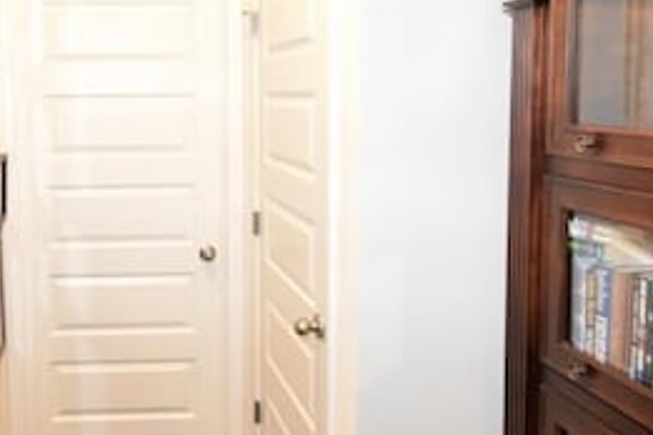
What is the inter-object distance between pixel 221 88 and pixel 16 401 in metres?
1.50

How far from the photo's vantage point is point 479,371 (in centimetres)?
171

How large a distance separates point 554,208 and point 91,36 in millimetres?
1804

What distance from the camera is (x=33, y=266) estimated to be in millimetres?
2585

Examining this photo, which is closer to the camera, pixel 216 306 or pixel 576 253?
pixel 576 253

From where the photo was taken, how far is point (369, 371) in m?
1.66

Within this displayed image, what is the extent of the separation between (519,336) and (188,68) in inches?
63.5

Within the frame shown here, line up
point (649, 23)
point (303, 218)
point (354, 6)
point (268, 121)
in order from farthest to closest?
1. point (268, 121)
2. point (303, 218)
3. point (354, 6)
4. point (649, 23)

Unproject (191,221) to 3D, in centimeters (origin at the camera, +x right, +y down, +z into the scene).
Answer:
(-55, 2, 275)

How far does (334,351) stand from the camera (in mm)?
1795

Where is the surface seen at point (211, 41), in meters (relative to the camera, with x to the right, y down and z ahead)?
(-0.45, -0.69, 2.64)

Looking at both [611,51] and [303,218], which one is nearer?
[611,51]

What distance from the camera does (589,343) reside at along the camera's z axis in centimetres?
142

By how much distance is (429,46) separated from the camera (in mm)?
1586

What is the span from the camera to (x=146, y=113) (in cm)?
263

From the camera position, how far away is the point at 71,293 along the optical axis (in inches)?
105

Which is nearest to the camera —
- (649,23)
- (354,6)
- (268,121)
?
(649,23)

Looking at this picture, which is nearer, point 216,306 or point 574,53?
point 574,53

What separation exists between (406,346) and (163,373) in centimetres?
147

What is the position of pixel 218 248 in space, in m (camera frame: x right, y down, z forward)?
(-0.44, 0.12, 2.78)

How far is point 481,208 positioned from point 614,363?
431mm

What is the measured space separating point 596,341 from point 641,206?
29 centimetres

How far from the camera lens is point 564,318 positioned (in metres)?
1.47
